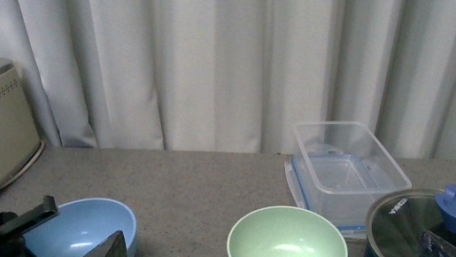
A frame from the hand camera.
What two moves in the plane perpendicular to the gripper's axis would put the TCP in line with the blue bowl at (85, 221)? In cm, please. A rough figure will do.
Left by 19 centimetres, down by 21 centimetres
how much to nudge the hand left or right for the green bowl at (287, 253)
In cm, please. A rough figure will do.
Right by 6 centimetres
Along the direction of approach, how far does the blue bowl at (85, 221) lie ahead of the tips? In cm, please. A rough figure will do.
26 centimetres
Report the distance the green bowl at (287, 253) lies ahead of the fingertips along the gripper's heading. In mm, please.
249 millimetres
